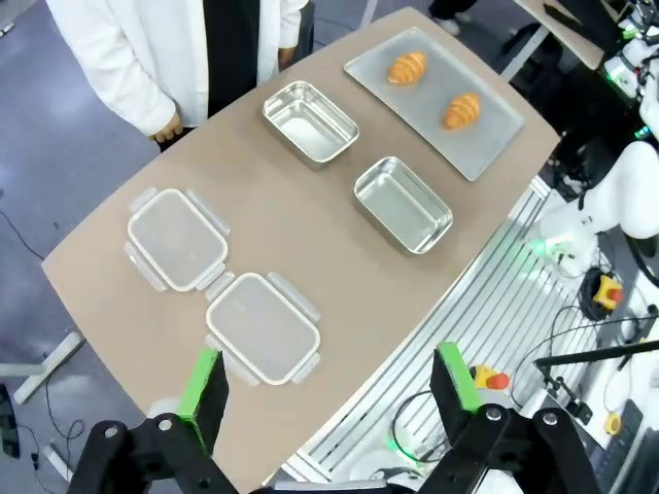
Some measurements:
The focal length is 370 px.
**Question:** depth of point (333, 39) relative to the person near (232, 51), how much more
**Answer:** 52.2 inches

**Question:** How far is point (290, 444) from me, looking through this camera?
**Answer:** 23.3 inches

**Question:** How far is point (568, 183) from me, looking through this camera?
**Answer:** 69.0 inches

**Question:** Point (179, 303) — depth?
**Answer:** 24.7 inches

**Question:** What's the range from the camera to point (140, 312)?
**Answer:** 24.0 inches

